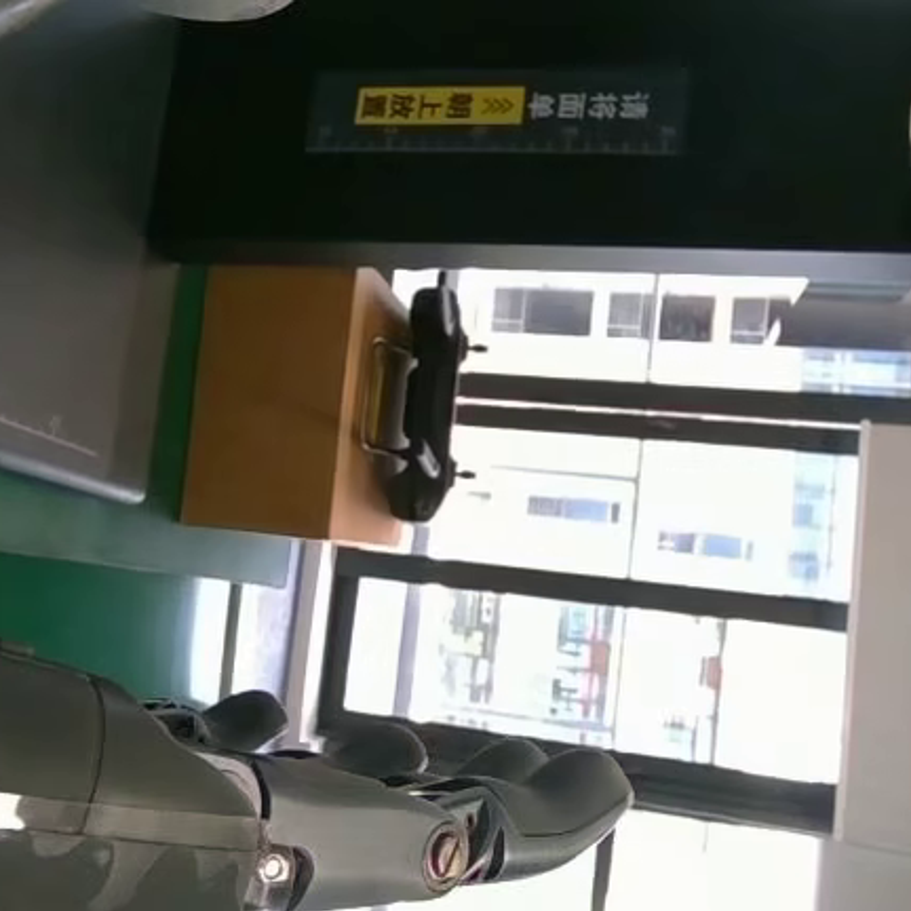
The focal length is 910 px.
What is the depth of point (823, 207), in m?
0.43
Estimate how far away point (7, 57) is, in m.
0.40
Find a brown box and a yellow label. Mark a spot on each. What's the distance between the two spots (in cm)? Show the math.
Brown box: at (281, 479), depth ≈ 66.9 cm
Yellow label: at (393, 106), depth ≈ 50.3 cm
Gap in the image plane ≈ 21.6 cm
Depth gap = 66.9 − 50.3 = 16.6 cm
Straight-line distance = √(gap in the image plane² + depth gap²) = √(21.6² + 16.6²) = 27.2 cm
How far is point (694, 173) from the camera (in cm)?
45.3
